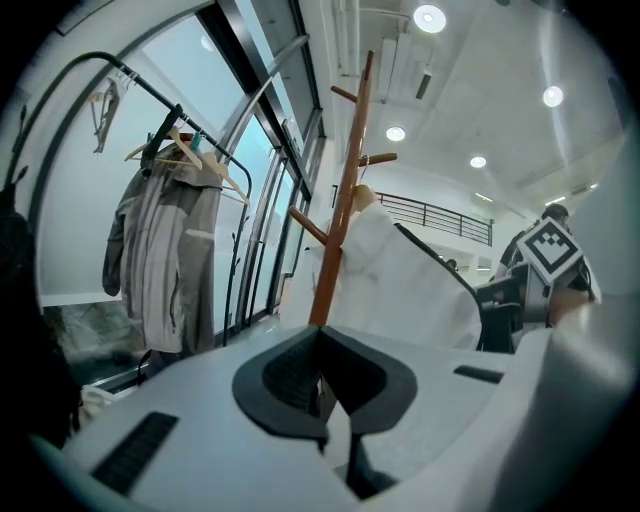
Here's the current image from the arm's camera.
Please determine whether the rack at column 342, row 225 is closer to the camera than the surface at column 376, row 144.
Yes
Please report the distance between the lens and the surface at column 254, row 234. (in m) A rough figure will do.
Looks like 1.62 m.
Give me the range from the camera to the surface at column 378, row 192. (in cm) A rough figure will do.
Approximately 434 cm.
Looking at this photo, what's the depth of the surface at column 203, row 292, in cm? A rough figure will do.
The surface at column 203, row 292 sits about 45 cm away.
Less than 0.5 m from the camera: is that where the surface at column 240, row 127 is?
No
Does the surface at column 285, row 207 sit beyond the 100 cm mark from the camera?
Yes
